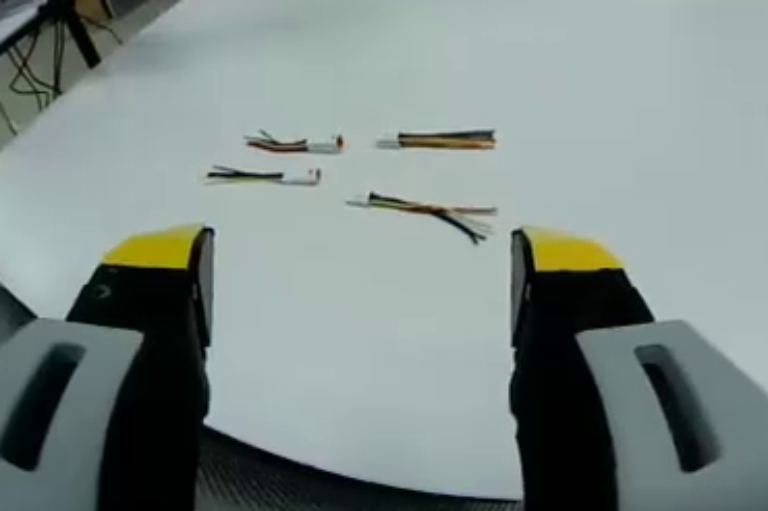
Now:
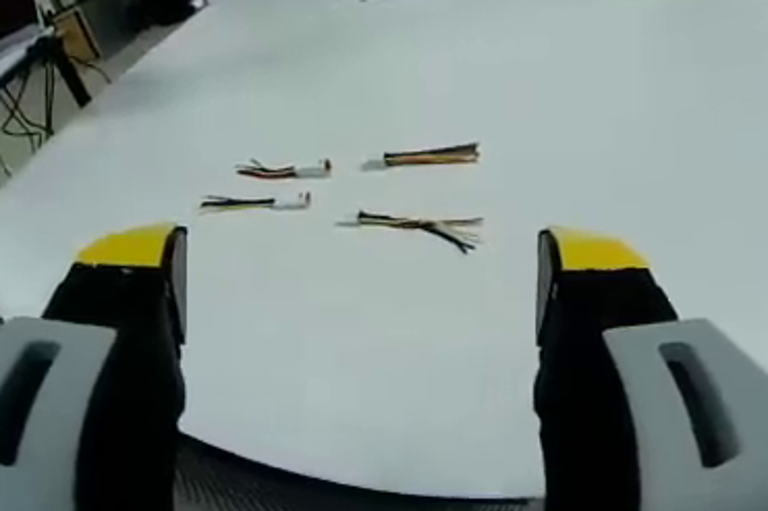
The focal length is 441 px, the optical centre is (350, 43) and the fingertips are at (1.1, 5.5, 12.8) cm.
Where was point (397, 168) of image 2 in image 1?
[410, 149]
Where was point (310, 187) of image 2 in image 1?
[320, 164]
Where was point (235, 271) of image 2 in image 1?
[244, 248]
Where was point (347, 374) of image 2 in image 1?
[349, 363]
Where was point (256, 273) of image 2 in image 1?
[262, 250]
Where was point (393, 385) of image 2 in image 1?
[395, 377]
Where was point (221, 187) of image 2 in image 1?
[228, 158]
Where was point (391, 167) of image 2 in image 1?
[404, 147]
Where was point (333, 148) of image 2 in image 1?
[346, 124]
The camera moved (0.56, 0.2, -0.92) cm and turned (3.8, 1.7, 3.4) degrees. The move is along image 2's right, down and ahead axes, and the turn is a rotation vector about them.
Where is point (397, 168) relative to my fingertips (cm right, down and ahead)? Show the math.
Same point in image 1: (410, 149)
Lens distortion: small
Corrected for the turn = (410, 149) rotated by (-3.8, -1.7, -3.4) degrees = (405, 177)
Disparity in y = 177 − 168 = 9 px, too small to triangulate
Depth ≈ 30.1 cm
Right of the camera ≈ 3.3 cm
Down from the camera ≈ 8.8 cm
From the fingertips = (right, down, depth) − fingertips = (3.3, 8.8, 30.1) − (1.1, 5.5, 12.8) = (2.2, 3.3, 17.3) cm
Between the fingers? no
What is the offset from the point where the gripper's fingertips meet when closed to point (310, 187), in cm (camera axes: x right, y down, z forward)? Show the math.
Same point in image 1: (320, 164)
Lens distortion: too large to triangulate
Depth ≈ 31.1 cm
Right of the camera ≈ -3.0 cm
Down from the camera ≈ 10.6 cm
From the fingertips = (right, down, depth) − fingertips = (-3.0, 10.6, 31.1) − (1.1, 5.5, 12.8) = (-4.1, 5.1, 18.3) cm
Between the fingers? no
